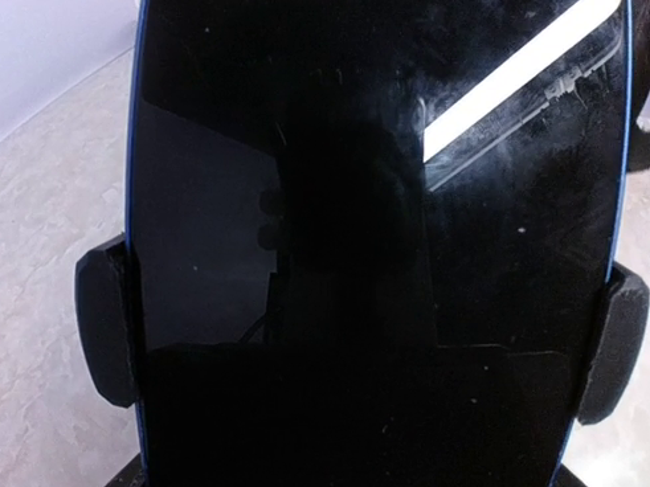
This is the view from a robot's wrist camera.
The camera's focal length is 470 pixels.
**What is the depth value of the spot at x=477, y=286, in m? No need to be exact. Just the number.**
0.06

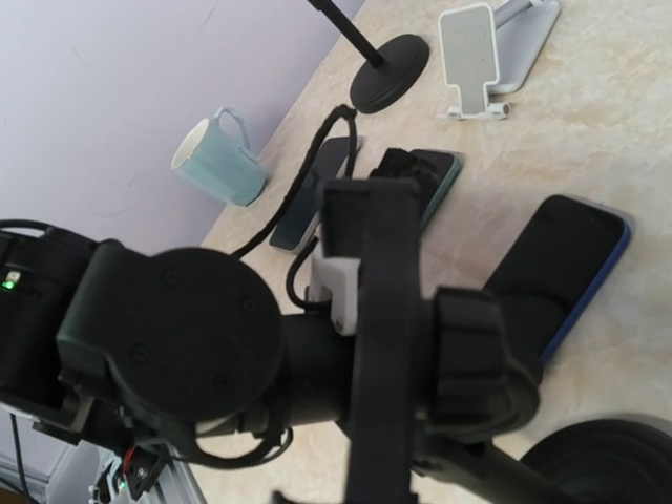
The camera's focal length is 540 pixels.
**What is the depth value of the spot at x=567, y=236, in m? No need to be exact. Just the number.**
0.31

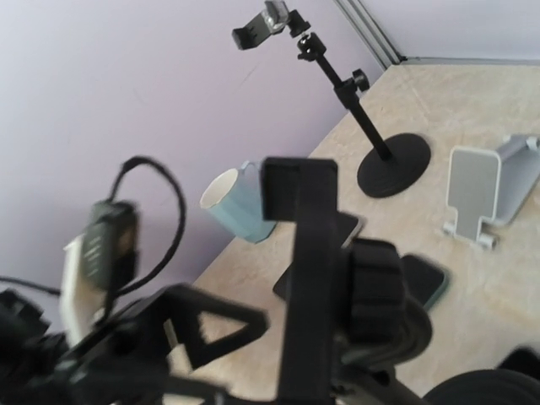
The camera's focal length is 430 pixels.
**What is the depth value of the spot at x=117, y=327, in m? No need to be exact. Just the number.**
0.27

